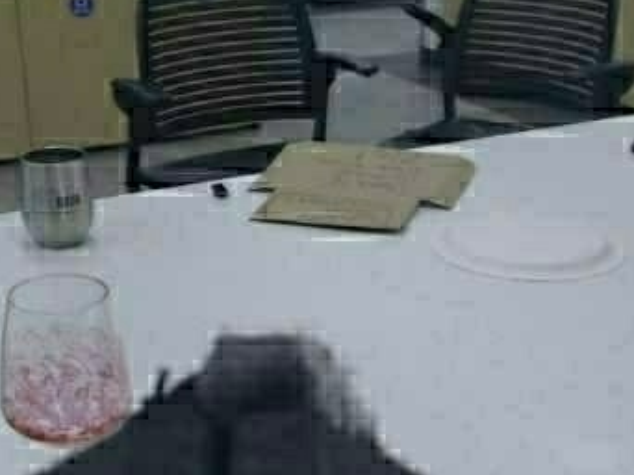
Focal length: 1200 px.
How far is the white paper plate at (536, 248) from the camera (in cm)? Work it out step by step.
Real size ~ 20.4 cm
Opposite edges: (436, 248), (620, 248)
Size in the image = 620 - 436 = 184 px
Depth = focal length * real size / size in the image = 1200 * 20.4 / 184 = 133.0 cm
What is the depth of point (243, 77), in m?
2.53
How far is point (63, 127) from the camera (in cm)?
431.1
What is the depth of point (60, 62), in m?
4.21
